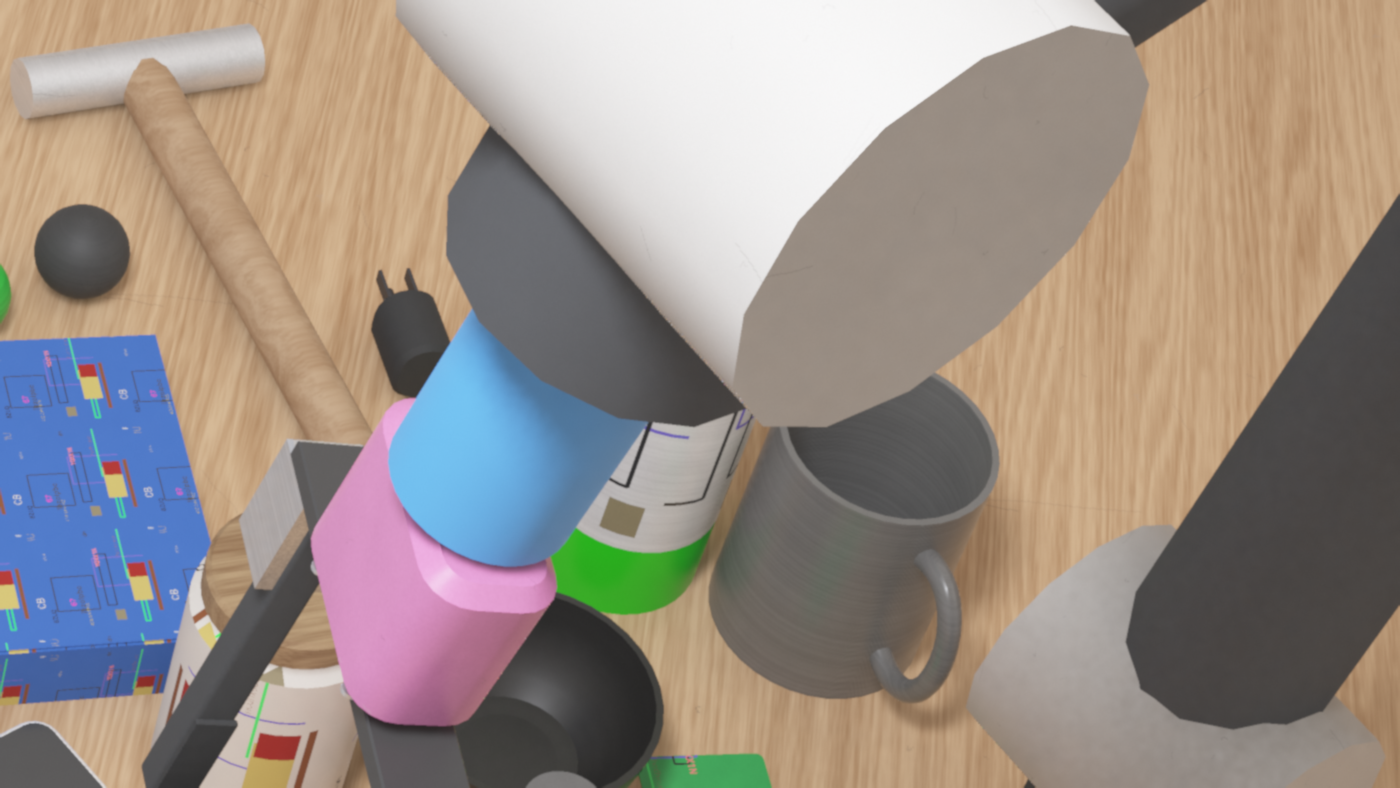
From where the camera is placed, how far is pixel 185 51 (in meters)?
1.687

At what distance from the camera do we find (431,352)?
1594 mm

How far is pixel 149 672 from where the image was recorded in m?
1.463

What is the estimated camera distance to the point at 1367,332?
122.3 centimetres

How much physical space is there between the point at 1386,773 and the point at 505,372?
0.901m

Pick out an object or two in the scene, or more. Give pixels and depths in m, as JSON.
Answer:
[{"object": "hammer", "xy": [204, 192], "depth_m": 1.633}, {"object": "mug", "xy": [848, 565], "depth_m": 1.502}]

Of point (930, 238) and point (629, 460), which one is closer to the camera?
point (930, 238)

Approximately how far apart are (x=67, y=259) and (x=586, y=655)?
0.277m

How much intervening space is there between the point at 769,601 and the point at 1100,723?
243mm

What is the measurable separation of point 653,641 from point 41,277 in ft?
0.994

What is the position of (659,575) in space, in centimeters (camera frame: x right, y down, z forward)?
(-1.6, 7.4, 155.0)

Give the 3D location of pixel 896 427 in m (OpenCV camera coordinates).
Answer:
(0.081, 0.014, 1.568)

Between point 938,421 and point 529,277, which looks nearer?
point 529,277

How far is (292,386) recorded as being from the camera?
1.576m

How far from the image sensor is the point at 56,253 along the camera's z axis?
1.578 meters

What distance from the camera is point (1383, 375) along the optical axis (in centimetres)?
122.1

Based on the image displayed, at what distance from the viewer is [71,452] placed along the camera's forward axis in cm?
150.3

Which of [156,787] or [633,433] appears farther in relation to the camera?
[156,787]
